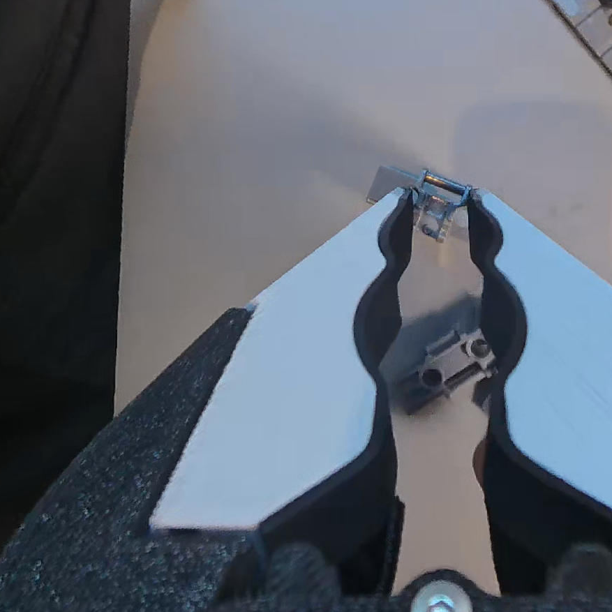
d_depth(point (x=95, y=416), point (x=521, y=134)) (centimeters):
5
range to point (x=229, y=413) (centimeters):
8
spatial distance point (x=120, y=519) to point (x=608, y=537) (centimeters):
5
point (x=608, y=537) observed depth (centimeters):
6
